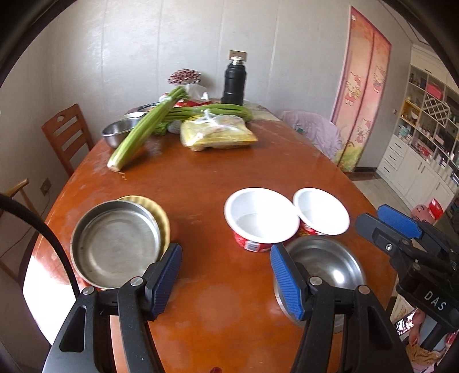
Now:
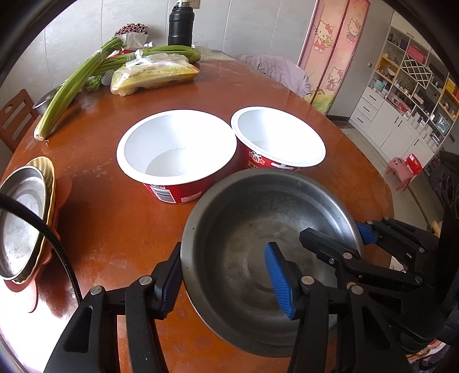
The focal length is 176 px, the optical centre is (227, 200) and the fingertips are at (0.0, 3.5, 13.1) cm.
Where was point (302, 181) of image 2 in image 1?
[333, 244]
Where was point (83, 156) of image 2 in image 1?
[171, 202]
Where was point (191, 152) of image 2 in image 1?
[265, 218]
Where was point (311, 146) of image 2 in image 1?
[340, 219]
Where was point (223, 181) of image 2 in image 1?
[290, 243]
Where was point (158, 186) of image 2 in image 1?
[253, 242]
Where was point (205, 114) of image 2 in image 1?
[277, 194]
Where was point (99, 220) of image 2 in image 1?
[200, 256]
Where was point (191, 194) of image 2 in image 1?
[268, 248]
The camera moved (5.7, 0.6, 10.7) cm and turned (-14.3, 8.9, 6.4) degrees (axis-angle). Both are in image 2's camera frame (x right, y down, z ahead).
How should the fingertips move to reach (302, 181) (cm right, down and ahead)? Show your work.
Match in image 1: (333, 244)
Lens distortion: too large to triangulate
Depth by eye ≈ 14.6 cm
Right of the camera ≈ 6.7 cm
Down from the camera ≈ -1.7 cm
From the fingertips = (right, down, depth) - fingertips = (6.7, -1.7, 14.6) - (0.0, 3.5, 13.1) = (6.7, -5.2, 1.5) cm
Between the fingers? no
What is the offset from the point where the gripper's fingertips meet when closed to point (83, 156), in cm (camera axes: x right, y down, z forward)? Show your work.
Match in image 1: (171, 202)
Lens distortion: too large to triangulate
Depth by eye ≈ 19.0 cm
Right of the camera ≈ -21.4 cm
Down from the camera ≈ -6.5 cm
From the fingertips = (right, down, depth) - fingertips = (-21.4, -6.5, 19.0) - (0.0, 3.5, 13.1) = (-21.4, -10.0, 5.9) cm
Between the fingers? no
